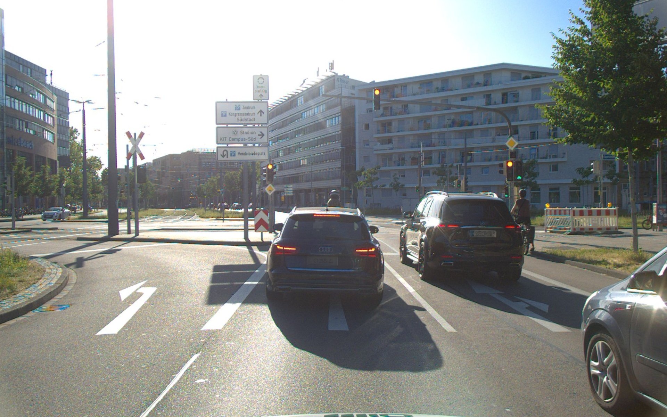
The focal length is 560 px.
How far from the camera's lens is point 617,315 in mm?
4228

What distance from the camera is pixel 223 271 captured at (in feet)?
41.2

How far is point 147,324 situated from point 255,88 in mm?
15141

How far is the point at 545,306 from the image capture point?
28.4 feet

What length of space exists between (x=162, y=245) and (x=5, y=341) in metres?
14.5

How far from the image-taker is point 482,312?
26.8 ft

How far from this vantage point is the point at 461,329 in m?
7.01

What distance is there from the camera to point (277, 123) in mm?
21666

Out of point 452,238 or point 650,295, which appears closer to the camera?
point 650,295

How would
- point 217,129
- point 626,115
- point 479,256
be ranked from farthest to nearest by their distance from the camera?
point 217,129
point 626,115
point 479,256

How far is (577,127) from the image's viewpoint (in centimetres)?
1460

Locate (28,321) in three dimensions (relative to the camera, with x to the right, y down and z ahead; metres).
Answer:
(-4.34, 1.55, 7.83)

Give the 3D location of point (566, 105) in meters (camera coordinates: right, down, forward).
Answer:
(5.72, -2.39, 14.07)

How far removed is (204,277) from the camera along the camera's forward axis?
11.6 meters

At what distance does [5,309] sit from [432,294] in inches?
260

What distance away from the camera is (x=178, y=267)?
45.0 ft

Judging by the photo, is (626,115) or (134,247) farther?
(134,247)

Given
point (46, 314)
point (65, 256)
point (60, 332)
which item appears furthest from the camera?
point (65, 256)

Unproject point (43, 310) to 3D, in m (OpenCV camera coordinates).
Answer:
(-4.65, 1.57, 8.82)

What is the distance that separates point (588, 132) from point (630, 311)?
10.8m

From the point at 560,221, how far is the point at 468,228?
16.2 m

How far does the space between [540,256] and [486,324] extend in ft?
32.5

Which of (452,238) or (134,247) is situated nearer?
(452,238)
